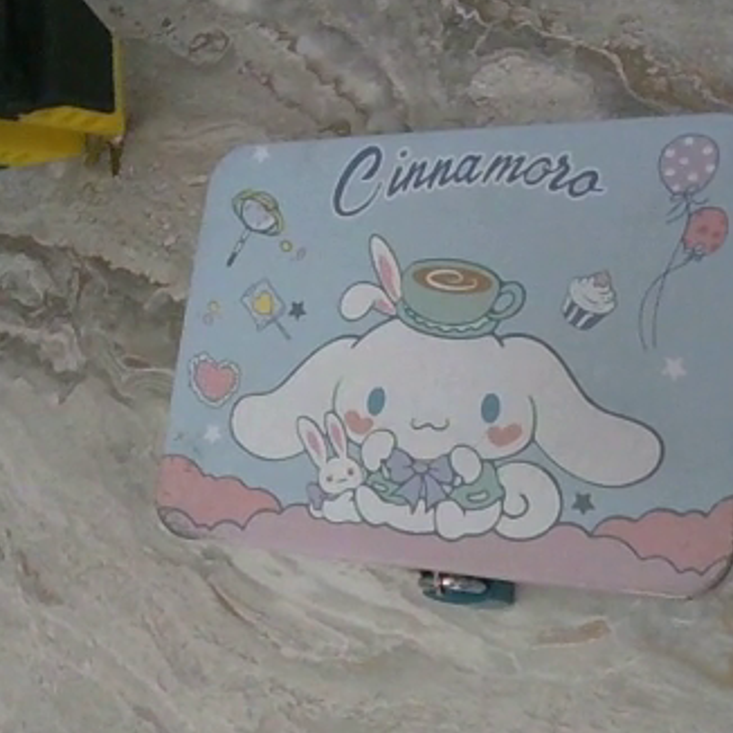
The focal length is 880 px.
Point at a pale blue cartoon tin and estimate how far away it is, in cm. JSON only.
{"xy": [468, 345], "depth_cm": 24.6}
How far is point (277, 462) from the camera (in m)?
0.262
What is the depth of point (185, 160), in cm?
38.9
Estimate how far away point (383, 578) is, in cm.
32.5
